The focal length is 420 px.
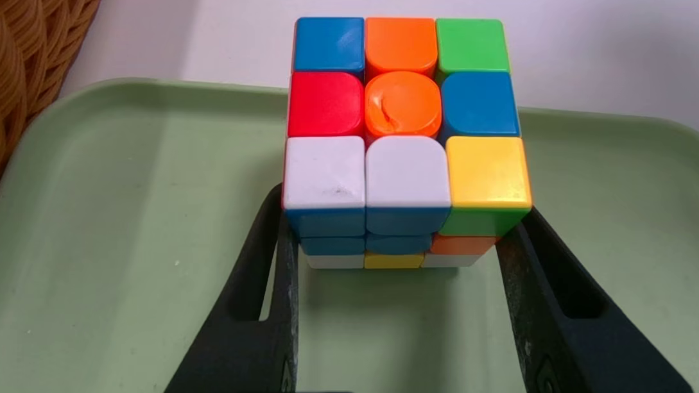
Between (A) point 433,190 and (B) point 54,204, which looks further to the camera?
(B) point 54,204

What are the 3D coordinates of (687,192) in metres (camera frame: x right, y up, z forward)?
(0.140, 0.002, 0.165)

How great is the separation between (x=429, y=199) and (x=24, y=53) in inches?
5.74

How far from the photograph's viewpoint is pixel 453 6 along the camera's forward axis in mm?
204

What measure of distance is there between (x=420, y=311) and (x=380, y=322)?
1.5 centimetres

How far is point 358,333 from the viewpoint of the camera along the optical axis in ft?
0.451

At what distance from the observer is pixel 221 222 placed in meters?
0.152

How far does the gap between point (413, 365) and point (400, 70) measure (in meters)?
0.093

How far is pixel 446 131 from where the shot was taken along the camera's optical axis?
0.108 meters

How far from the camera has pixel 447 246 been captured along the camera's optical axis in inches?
4.85

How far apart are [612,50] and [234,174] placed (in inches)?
7.28

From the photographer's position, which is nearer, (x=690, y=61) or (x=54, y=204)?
(x=54, y=204)

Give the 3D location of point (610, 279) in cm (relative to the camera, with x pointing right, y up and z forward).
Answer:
(9.7, -3.1, 14.8)

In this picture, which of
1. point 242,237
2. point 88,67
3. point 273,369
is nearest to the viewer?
point 273,369

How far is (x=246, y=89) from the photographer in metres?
0.163

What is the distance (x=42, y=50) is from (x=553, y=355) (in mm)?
190

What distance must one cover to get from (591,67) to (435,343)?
150 millimetres

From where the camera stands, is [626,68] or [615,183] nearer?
[615,183]

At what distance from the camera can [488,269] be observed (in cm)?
14.8

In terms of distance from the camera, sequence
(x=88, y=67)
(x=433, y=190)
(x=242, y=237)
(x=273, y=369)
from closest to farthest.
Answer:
(x=273, y=369)
(x=433, y=190)
(x=242, y=237)
(x=88, y=67)

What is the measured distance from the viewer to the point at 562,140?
17.1 centimetres

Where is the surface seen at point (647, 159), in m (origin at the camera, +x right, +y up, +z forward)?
(0.126, 0.016, 0.170)

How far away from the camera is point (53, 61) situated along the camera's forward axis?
16.4 centimetres
